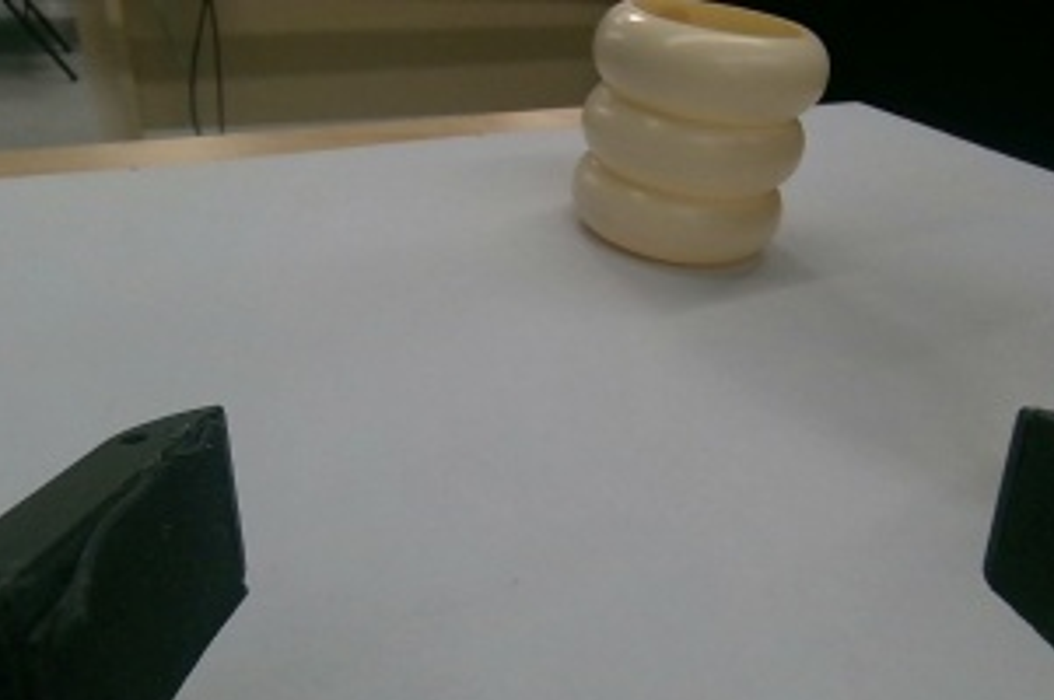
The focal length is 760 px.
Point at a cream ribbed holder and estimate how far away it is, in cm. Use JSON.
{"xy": [716, 71], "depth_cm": 30.1}
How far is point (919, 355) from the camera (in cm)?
31.4
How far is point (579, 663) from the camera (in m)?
0.176
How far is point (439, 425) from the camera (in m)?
0.240
